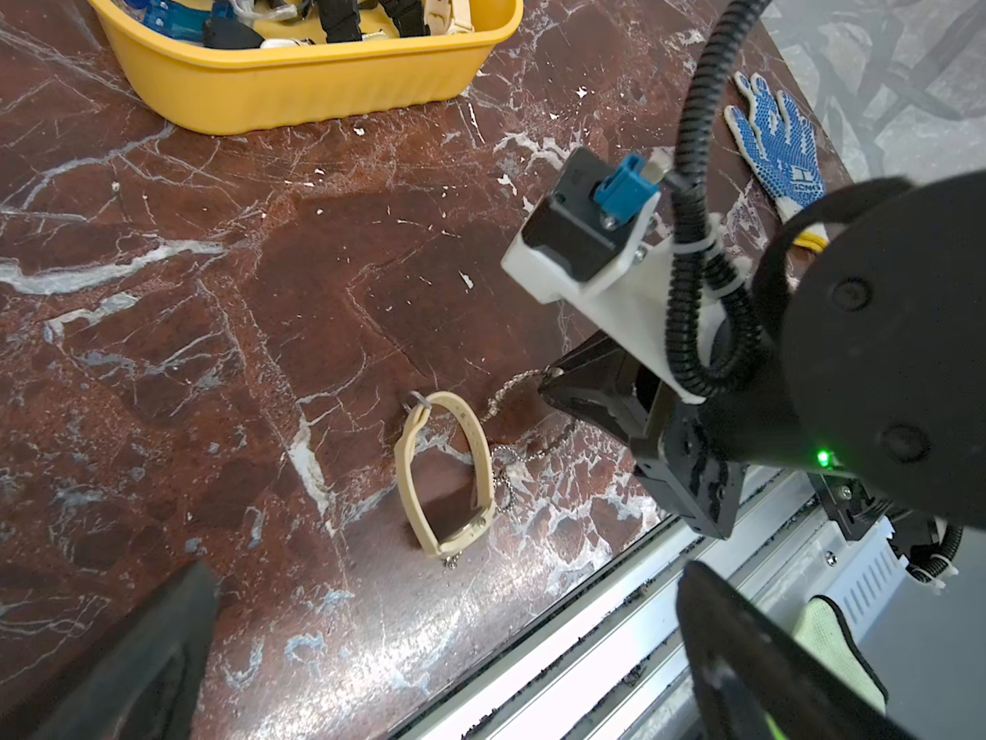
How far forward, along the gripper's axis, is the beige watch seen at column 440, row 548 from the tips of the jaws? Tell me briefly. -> Around 8.2 cm to go.
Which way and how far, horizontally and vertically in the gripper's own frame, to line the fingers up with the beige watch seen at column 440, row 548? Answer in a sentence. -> Move the gripper 0.4 cm to the left and 8.9 cm down.
